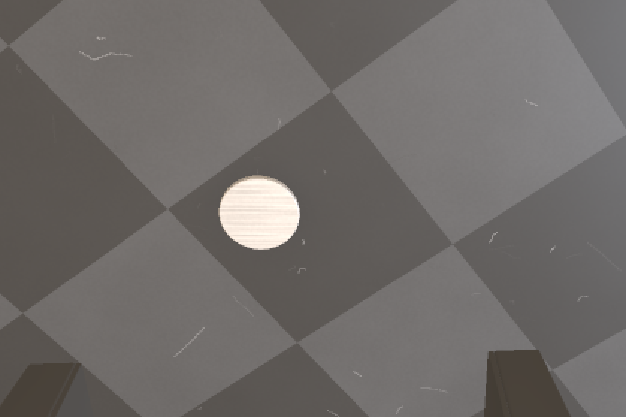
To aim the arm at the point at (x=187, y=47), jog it 29 millimeters left and 21 millimeters up.
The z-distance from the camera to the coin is 206 millimeters.
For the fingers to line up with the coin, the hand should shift 15 millimeters left.
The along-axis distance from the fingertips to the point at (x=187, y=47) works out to 101 millimeters.
